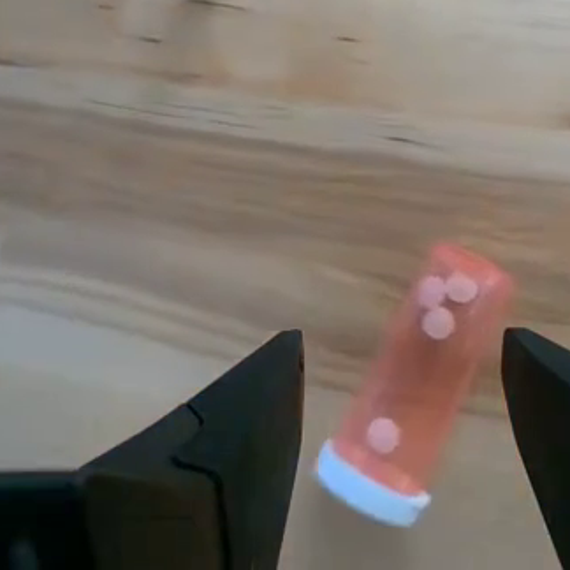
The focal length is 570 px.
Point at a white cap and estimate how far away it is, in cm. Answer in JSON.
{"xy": [394, 507], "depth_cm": 14.1}
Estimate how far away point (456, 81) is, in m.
0.16
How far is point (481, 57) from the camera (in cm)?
15.7
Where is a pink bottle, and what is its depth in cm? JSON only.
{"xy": [379, 458], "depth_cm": 14.9}
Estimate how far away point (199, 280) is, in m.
0.16
